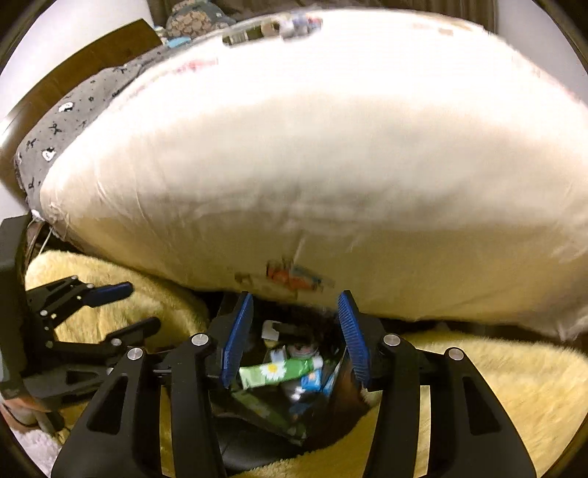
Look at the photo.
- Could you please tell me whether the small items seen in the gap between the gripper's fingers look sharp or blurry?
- Somewhat blurry
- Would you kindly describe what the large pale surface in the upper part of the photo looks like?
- It is a broad, smooth, cream-coloured surface with a few small items resting at its far end.
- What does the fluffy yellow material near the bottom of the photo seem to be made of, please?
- It seems to be made of a soft, textured fabric.
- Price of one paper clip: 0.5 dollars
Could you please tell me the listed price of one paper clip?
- 0.5 dollars
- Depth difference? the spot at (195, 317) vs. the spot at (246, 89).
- 11.2 inches
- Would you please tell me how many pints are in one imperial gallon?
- 8 pints
